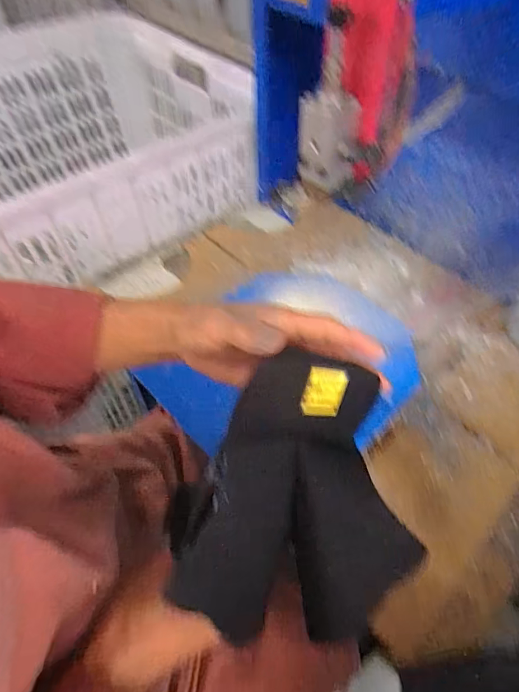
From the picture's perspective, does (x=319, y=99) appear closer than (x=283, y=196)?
Yes

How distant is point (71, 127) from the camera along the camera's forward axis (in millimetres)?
1071

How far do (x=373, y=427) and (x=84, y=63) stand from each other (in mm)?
1007

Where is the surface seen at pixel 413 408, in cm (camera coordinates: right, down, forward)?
(19.4, 7.8, 49.8)

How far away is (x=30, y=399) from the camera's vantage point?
1.207 feet

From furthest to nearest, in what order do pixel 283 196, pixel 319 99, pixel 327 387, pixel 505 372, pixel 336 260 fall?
pixel 283 196
pixel 336 260
pixel 505 372
pixel 319 99
pixel 327 387

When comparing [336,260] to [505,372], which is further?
[336,260]

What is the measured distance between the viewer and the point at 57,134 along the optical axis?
3.424 ft

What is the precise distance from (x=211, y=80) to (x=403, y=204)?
0.483 metres

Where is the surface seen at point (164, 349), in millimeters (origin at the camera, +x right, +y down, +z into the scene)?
(-72, 2, 348)

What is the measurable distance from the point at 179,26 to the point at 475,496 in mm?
1012

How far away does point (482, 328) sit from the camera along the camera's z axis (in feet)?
1.870

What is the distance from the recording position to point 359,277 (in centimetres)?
64.6

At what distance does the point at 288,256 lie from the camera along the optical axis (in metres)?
0.691

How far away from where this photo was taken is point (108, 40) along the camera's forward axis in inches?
39.10

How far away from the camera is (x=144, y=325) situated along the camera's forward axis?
34.9 centimetres

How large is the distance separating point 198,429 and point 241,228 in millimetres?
385

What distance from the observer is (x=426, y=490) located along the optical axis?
0.442m

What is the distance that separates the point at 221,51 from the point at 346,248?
475 millimetres

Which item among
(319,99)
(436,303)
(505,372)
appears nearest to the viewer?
(319,99)

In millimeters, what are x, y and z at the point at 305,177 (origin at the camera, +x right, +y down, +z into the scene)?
(44, -150, 368)

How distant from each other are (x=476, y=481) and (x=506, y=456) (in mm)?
54
